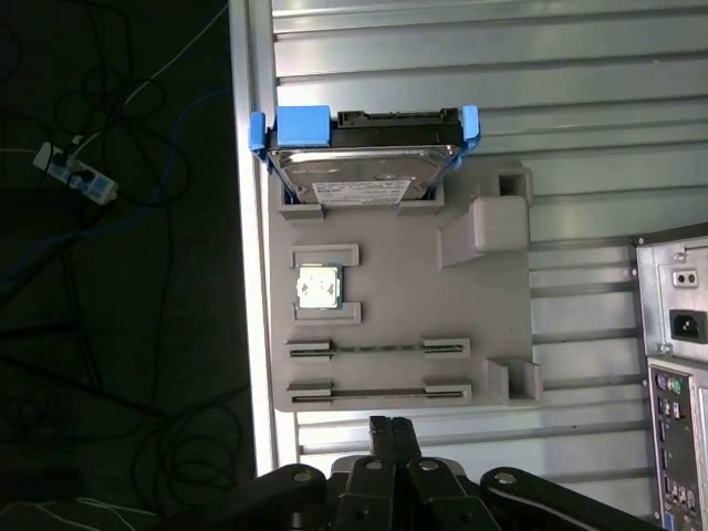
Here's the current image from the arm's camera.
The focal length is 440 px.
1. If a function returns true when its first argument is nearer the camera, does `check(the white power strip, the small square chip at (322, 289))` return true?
no
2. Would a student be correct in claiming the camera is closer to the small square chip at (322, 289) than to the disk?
no
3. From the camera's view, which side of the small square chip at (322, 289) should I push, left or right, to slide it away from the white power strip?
left
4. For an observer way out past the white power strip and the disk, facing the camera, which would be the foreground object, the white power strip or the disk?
the white power strip
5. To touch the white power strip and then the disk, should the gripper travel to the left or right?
right
